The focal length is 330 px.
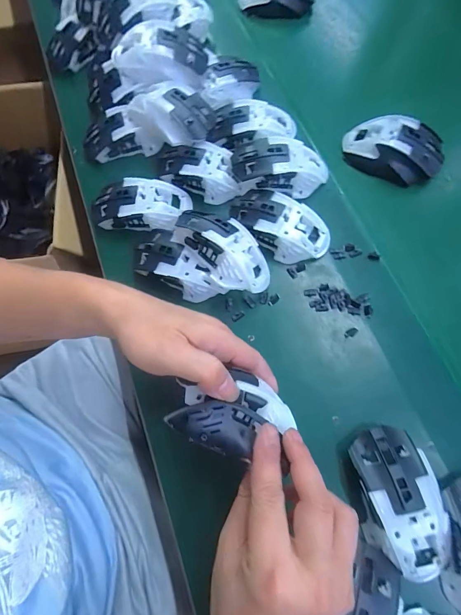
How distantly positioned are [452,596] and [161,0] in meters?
0.694

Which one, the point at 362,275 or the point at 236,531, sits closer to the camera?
the point at 236,531

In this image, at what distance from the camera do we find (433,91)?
96.9cm

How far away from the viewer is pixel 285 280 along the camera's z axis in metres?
0.365

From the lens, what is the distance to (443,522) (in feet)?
0.866

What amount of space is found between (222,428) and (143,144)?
0.368 m

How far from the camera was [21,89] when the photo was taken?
62.2 cm

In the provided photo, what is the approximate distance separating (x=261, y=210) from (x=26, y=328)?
256 millimetres

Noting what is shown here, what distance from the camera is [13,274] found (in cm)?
26.9

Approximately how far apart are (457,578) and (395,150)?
1.371ft

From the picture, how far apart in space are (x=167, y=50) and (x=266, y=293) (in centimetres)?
31.6

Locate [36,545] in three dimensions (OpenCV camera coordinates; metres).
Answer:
(-0.160, 0.197, 0.272)

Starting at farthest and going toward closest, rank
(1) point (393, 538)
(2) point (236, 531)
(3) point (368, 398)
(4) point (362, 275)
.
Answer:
(4) point (362, 275), (3) point (368, 398), (1) point (393, 538), (2) point (236, 531)

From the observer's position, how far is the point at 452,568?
270 millimetres

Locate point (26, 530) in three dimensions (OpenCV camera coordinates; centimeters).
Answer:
(-16.8, 18.4, 27.1)

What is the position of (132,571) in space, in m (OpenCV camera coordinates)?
(-0.103, 0.278, 0.346)

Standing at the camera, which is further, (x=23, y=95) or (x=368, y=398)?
(x=23, y=95)

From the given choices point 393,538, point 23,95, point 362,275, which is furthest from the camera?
point 23,95

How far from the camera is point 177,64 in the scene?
39.9 centimetres

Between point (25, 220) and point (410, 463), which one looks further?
point (25, 220)

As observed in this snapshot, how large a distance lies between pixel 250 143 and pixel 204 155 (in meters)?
0.056

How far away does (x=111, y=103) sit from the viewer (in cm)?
42.3

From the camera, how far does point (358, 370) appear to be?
331 millimetres
